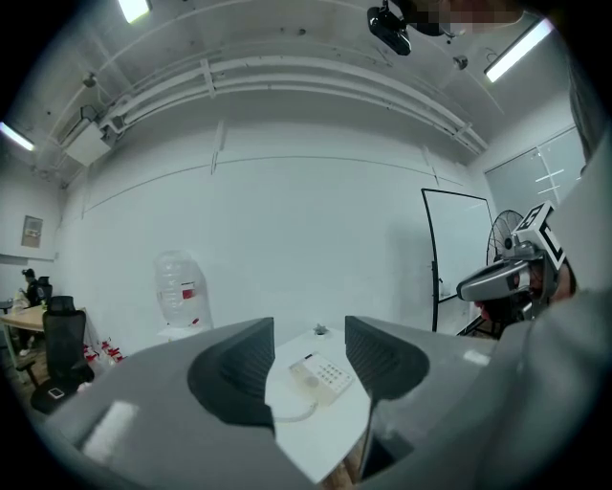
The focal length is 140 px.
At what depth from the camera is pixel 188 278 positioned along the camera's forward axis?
0.764 m

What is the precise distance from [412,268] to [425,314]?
1.680 ft

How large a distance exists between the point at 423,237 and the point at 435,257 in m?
0.435

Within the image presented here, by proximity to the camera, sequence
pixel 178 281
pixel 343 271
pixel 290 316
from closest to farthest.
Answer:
pixel 178 281 → pixel 290 316 → pixel 343 271

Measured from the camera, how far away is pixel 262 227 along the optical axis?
1010mm

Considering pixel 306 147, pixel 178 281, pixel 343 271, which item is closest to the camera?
pixel 178 281

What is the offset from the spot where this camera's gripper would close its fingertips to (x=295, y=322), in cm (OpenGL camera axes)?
(-10.0, -49.0, -85.1)

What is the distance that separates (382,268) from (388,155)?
1.200 meters

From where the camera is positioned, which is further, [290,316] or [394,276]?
[394,276]

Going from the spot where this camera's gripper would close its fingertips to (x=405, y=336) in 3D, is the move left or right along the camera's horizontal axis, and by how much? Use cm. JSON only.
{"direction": "right", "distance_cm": 3.6}

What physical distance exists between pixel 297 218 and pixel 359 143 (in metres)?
1.061

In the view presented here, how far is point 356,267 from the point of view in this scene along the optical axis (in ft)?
3.504

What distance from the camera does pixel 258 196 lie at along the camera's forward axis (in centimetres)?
103.3

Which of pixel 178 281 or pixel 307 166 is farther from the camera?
pixel 307 166

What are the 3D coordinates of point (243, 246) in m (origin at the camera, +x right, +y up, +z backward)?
(-0.458, -0.002, -0.976)

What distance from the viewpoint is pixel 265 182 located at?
3.456ft

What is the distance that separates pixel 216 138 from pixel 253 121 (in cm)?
42.3

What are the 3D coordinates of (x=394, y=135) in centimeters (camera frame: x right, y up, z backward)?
(107.2, 137.4, -136.9)

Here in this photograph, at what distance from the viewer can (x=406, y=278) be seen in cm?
112.3

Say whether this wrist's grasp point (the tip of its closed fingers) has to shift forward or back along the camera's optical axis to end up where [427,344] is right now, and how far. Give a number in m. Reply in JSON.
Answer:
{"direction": "back", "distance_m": 0.069}

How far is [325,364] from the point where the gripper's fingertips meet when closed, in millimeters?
560

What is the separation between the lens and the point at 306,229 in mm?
1051

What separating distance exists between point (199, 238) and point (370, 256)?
4.361 ft

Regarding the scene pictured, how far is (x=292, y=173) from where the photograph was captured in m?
1.092

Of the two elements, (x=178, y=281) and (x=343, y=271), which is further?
(x=343, y=271)

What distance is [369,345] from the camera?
0.065 m

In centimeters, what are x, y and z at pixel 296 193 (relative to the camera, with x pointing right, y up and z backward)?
(-8.4, 40.5, -107.5)
